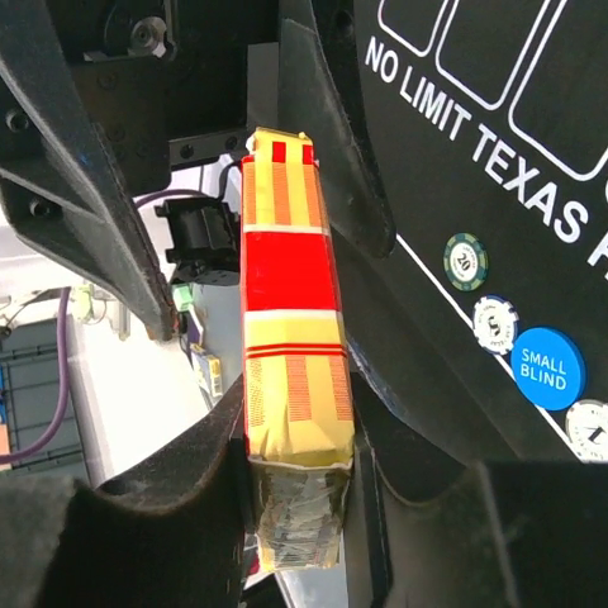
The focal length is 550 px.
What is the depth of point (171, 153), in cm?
21.0
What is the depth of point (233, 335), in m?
0.86
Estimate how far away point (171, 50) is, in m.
0.19
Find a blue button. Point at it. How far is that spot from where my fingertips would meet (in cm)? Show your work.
Where the fingertips would meet: pixel (302, 380), depth ≈ 14.9 cm
Blue button: pixel (545, 357), depth ≈ 32.6 cm
Forward = object depth - fingertip depth = 32.6 - 14.9 = 17.7 cm
Right of the fingertips ≈ 14.2 cm
Down from the fingertips ≈ 1.0 cm
Total distance = √(forward² + right² + down²) = √(17.7² + 14.2² + 1.0²) = 22.7 cm
